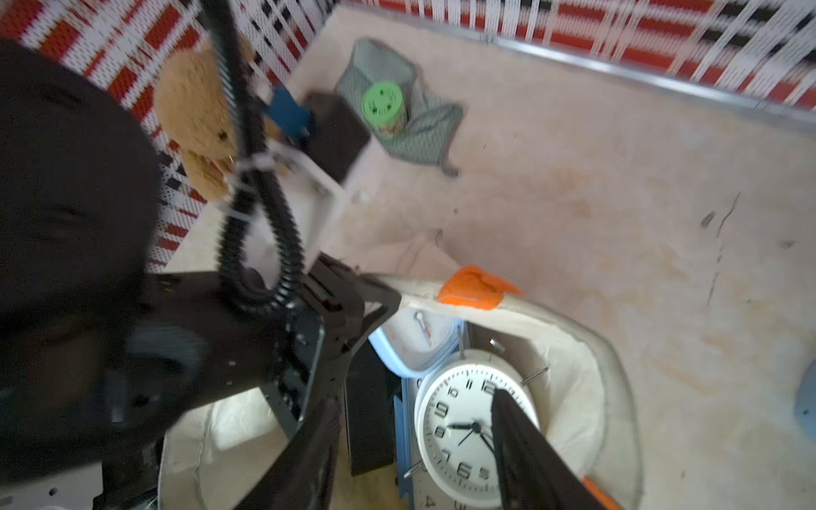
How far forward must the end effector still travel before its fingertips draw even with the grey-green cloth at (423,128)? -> 44.3 centimetres
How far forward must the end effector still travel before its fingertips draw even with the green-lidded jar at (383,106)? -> 43.6 centimetres
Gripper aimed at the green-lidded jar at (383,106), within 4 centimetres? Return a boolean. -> False
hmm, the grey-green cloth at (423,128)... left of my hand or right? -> Right
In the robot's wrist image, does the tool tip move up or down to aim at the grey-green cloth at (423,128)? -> Up
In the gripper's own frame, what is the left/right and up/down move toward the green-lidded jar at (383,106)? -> Left: 4.6 centimetres, then up: 7.8 centimetres
